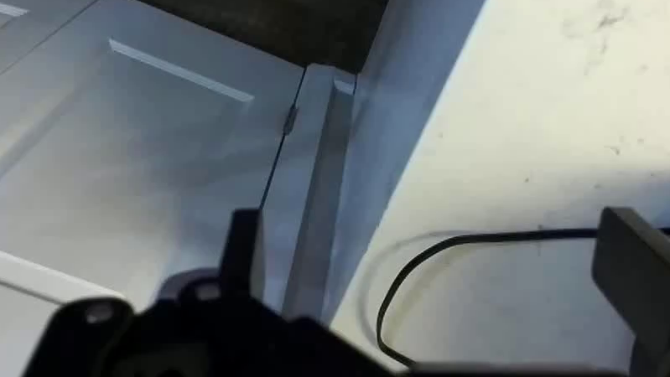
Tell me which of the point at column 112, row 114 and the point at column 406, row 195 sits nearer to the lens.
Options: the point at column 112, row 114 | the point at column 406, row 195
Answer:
the point at column 406, row 195
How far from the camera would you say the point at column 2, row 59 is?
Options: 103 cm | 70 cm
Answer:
103 cm
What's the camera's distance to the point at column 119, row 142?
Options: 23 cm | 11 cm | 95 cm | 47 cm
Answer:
95 cm
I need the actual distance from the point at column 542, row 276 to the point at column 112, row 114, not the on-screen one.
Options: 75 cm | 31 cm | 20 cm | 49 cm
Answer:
75 cm
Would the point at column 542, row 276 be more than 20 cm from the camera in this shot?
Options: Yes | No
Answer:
Yes
